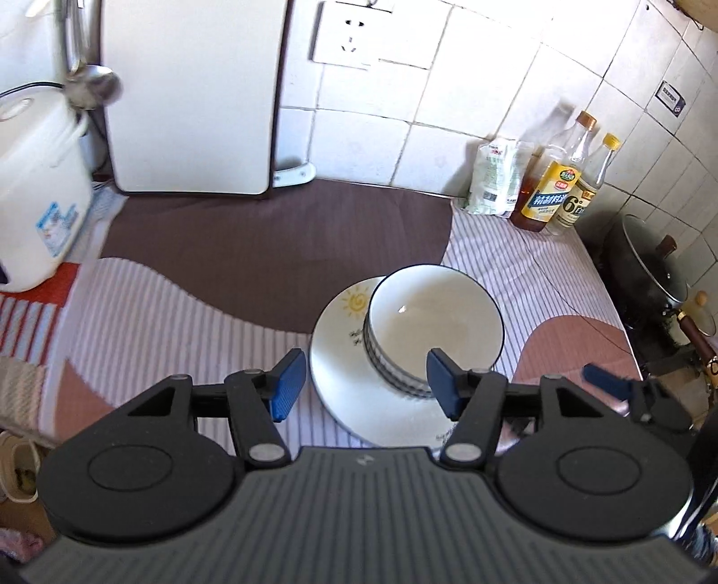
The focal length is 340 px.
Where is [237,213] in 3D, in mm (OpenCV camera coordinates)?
(-181, -94, 464)

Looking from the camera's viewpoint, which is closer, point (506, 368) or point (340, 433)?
point (340, 433)

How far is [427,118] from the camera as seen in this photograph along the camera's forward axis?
18.81 inches

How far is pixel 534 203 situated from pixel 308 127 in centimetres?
41.6

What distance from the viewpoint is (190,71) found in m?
0.33

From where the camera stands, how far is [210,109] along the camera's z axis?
0.38 metres

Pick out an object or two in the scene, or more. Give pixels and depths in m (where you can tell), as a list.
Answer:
- white rice cooker [36,198]
- wok [646,270]: 0.482 m

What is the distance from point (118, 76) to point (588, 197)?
2.660 feet

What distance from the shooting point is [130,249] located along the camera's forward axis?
0.39 meters

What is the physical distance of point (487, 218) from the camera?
0.59 m

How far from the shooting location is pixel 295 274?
425 millimetres

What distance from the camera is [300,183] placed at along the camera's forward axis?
1.667 feet

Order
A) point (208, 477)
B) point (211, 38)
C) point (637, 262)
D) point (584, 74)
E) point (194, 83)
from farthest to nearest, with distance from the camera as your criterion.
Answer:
1. point (637, 262)
2. point (584, 74)
3. point (194, 83)
4. point (211, 38)
5. point (208, 477)

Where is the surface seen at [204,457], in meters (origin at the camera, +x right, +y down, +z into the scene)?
(-0.031, 0.036, 0.054)

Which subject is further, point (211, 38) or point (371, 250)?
point (371, 250)

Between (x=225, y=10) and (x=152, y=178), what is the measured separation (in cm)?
27.5

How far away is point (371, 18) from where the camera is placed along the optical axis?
33.7cm

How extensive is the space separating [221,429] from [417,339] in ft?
0.69
